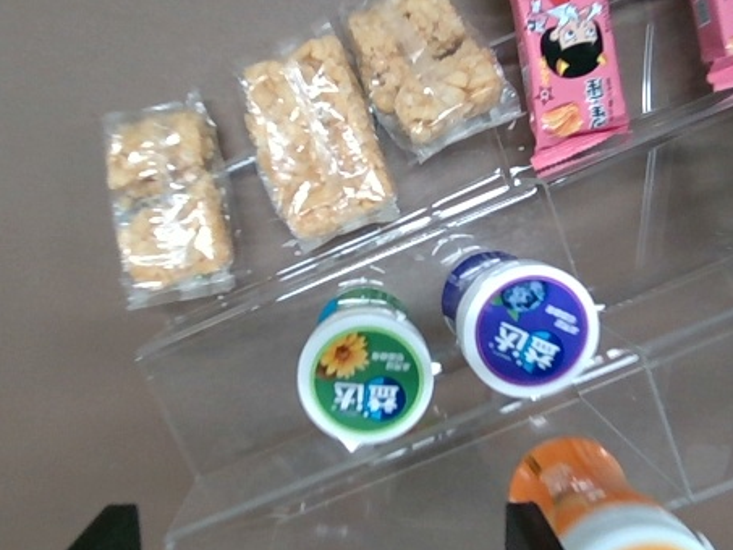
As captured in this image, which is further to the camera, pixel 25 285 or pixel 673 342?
pixel 25 285

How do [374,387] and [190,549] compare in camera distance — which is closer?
[374,387]

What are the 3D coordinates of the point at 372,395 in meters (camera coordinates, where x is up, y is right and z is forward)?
(-0.048, 0.003, 0.249)

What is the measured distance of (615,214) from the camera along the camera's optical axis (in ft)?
1.334

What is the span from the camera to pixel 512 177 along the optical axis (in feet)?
1.319

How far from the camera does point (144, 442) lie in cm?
42.8

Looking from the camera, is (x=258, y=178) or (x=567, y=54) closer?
(x=567, y=54)

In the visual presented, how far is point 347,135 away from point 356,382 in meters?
0.161

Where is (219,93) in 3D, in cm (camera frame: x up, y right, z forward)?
(11.6, -9.4, 40.3)

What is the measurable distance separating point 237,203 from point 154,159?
0.062 metres

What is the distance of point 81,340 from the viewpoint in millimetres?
421

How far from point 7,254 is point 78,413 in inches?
4.62

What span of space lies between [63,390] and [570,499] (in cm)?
34.6

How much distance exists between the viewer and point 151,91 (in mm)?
403

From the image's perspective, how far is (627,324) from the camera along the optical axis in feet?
1.308

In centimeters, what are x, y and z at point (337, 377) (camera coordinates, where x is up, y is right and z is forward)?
(-4.1, -1.2, 24.8)

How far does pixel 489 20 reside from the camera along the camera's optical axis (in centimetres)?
39.6

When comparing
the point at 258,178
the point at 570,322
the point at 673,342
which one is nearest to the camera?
the point at 570,322

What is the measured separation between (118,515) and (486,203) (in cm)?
32.0

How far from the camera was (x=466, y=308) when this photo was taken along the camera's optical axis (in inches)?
9.81

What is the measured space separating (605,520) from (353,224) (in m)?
0.206

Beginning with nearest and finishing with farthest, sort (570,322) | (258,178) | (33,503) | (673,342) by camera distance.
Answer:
(570,322), (673,342), (258,178), (33,503)

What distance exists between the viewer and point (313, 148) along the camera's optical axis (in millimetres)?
356
